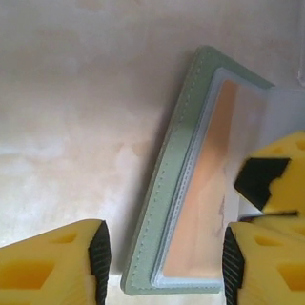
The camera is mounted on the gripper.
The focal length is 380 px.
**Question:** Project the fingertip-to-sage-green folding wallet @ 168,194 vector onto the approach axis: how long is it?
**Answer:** 0.054 m

